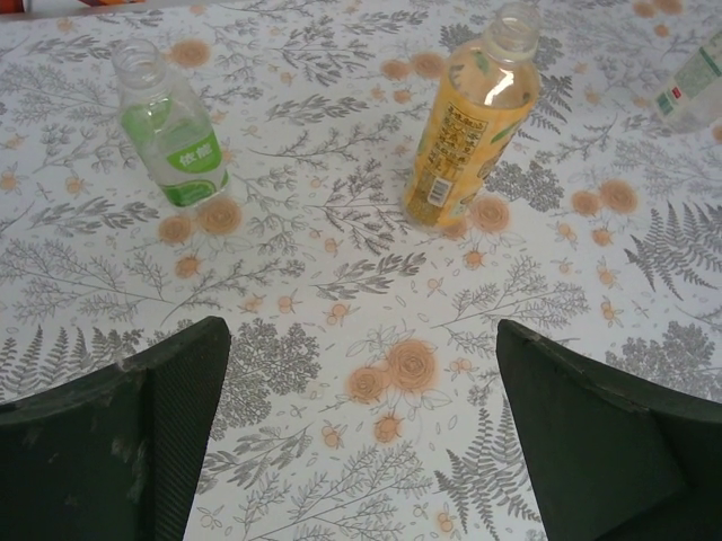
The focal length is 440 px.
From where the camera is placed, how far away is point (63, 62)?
0.458 meters

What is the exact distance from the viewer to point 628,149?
1.597 feet

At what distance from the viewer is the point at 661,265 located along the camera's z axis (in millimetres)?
438

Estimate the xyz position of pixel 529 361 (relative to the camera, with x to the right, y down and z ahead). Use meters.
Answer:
(0.048, 0.025, 0.121)

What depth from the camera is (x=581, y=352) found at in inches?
15.68

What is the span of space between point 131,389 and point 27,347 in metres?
0.350

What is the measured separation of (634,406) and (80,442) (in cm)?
9.6

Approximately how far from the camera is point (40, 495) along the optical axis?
0.064 metres

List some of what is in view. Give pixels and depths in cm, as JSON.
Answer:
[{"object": "green bottle", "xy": [169, 123], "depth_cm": 30.2}]

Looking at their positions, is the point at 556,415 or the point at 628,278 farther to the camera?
the point at 628,278

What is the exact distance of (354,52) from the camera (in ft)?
1.637

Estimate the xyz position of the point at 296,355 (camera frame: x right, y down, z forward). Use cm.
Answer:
(-5.1, 7.1, 37.4)

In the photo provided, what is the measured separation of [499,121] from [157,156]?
0.780ft

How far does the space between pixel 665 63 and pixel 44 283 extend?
72.1cm

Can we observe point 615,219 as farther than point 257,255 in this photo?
Yes

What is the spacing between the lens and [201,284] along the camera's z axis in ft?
1.272

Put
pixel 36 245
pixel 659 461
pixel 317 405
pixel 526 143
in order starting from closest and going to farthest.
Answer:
1. pixel 659 461
2. pixel 317 405
3. pixel 36 245
4. pixel 526 143

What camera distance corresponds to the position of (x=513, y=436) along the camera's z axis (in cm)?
36.6
